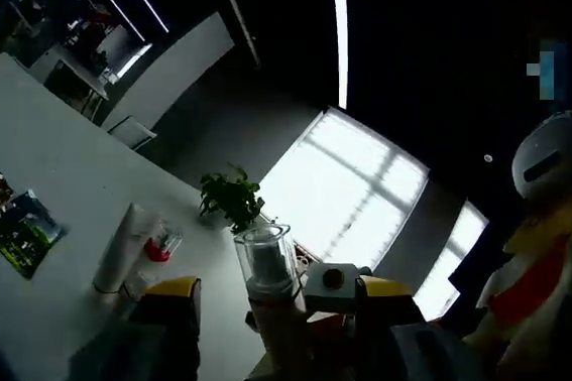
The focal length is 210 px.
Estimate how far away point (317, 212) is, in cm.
255.7
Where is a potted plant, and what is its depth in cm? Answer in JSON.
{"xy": [228, 197], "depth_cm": 105.0}
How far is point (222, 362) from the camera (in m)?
0.272
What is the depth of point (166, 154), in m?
3.124
